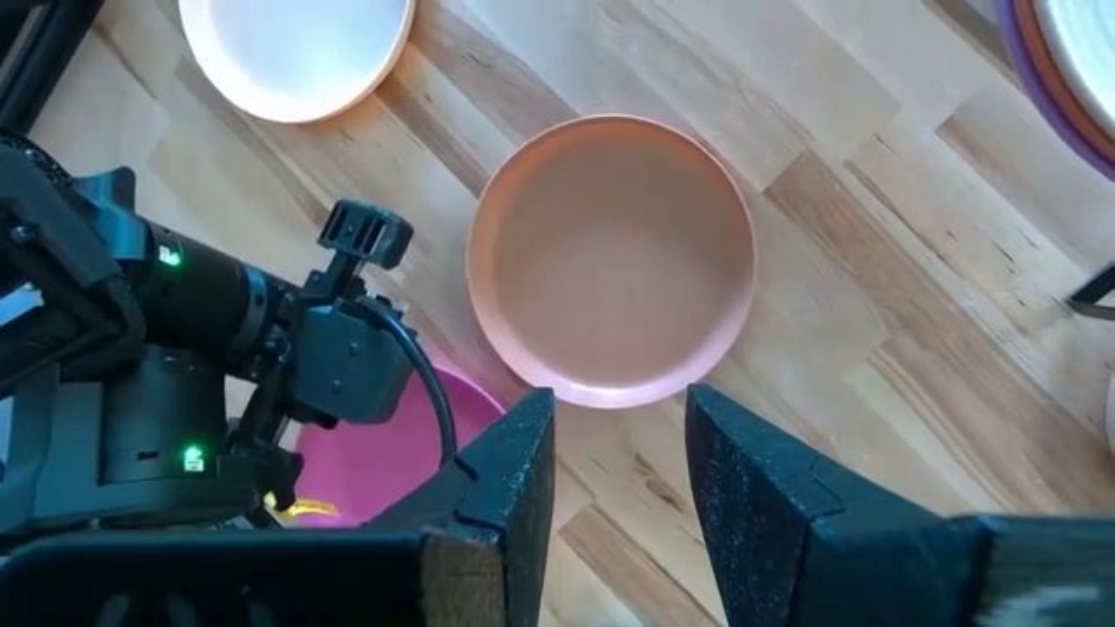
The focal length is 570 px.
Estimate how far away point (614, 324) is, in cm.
38.2
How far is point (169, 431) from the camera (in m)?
0.207
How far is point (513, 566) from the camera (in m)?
0.063
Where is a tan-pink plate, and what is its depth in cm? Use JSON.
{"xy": [614, 237], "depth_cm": 37.5}
